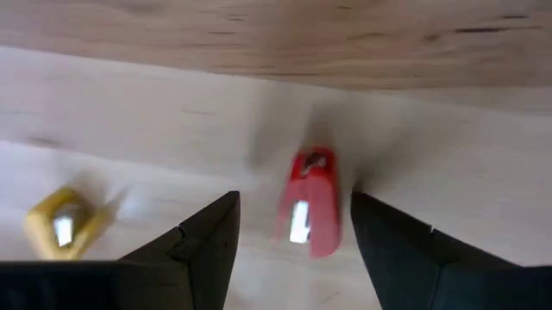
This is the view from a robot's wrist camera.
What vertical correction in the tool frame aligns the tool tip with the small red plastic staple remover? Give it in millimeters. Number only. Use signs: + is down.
-10
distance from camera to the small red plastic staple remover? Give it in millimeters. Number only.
94
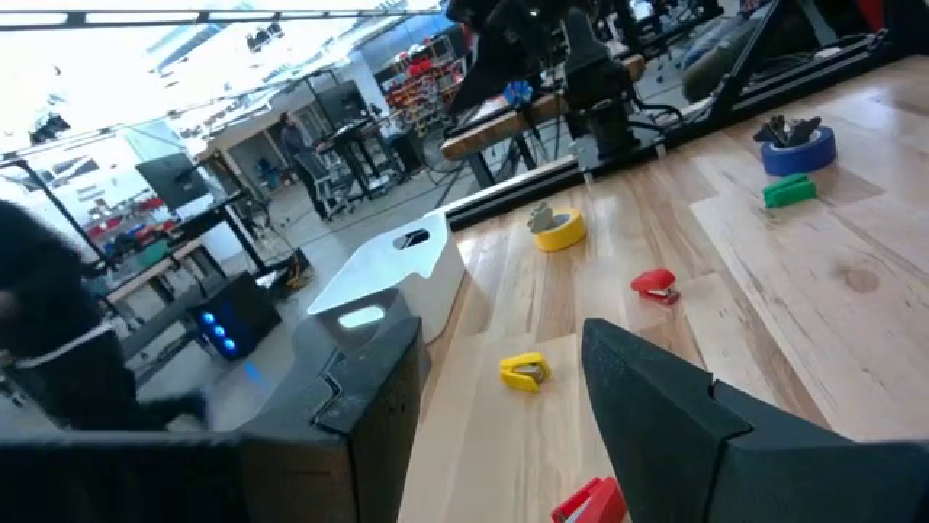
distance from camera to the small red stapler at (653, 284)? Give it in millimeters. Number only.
399
